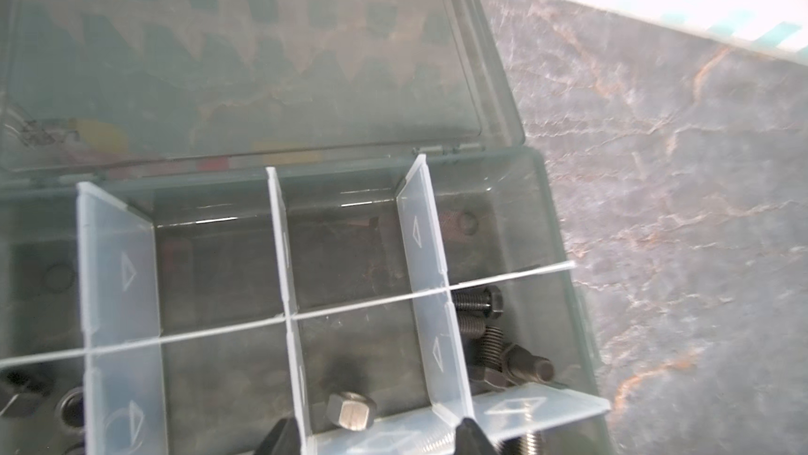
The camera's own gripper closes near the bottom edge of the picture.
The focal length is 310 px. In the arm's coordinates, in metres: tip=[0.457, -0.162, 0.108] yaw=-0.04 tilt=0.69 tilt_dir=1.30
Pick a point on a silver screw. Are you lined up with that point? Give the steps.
Silver screw: pixel (352, 410)
Going straight down, the gripper lands at: (344, 391)
Offset right in the image ≈ 0.003 m
Offset up in the image ≈ -0.007 m
Image right, in the arm's axes = (cos(yaw), sin(yaw)) = (cos(-0.04), sin(-0.04)) = (0.999, -0.040)
Image up, in the arm's axes = (-sin(yaw), cos(yaw)) = (0.040, 0.999)
Move = offset right × image right + offset up × image up = 0.003 × (0.999, -0.040) + (-0.007) × (0.040, 0.999) = (0.003, -0.007) m
New position = tip + move = (0.457, -0.162) + (0.003, -0.007) = (0.460, -0.169) m
Distance to move = √(0.003² + (-0.007)²) = 0.008 m
Lined up (within 0.02 m)? 0.008 < 0.02, so yes
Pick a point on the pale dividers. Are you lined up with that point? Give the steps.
Pale dividers: pixel (424, 259)
Going straight down, the gripper lands at: (344, 391)
Offset right in the image ≈ 0.039 m
Offset up in the image ≈ 0.065 m
Image right, in the arm's axes = (cos(yaw), sin(yaw)) = (cos(-0.04), sin(-0.04)) = (0.999, -0.040)
Image up, in the arm's axes = (-sin(yaw), cos(yaw)) = (0.040, 0.999)
Move = offset right × image right + offset up × image up = 0.039 × (0.999, -0.040) + 0.065 × (0.040, 0.999) = (0.042, 0.063) m
New position = tip + move = (0.457, -0.162) + (0.042, 0.063) = (0.499, -0.099) m
Distance to move = √(0.042² + 0.063²) = 0.076 m
Lined up (within 0.02 m)? 0.076 ≥ 0.02, so no
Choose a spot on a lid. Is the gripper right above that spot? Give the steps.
Lid: pixel (235, 75)
Going straight down, the gripper lands at: (344, 391)
Offset right in the image ≈ -0.071 m
Offset up in the image ≈ 0.182 m
Image right, in the arm's axes = (cos(yaw), sin(yaw)) = (cos(-0.04), sin(-0.04)) = (0.999, -0.040)
Image up, in the arm's axes = (-sin(yaw), cos(yaw)) = (0.040, 0.999)
Move = offset right × image right + offset up × image up = -0.071 × (0.999, -0.040) + 0.182 × (0.040, 0.999) = (-0.064, 0.185) m
New position = tip + move = (0.457, -0.162) + (-0.064, 0.185) = (0.393, 0.023) m
Distance to move = √((-0.064)² + 0.185²) = 0.196 m
Lined up (within 0.02 m)? 0.196 ≥ 0.02, so no
